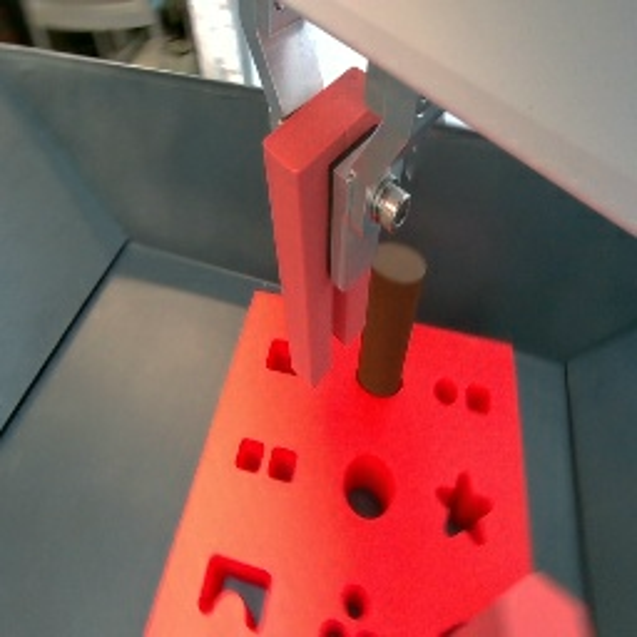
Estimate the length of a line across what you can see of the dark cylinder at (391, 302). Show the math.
Actual span ≈ 9.8 cm
Endpoints: (373, 394), (402, 247)
Span in the image = √((402 − 373)² + (394 − 247)²) = 150 px
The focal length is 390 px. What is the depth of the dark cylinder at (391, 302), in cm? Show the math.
Depth = focal length × actual span ÷ span in the image = 390 × 9.8 ÷ 150 = 25.5 cm
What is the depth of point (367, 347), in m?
0.280
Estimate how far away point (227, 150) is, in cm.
37.6
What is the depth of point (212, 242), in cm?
43.0
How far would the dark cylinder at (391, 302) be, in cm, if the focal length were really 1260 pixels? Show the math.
Depth = focal length × actual span ÷ span in the image = 1260 × 9.8 ÷ 150 = 82.3 cm
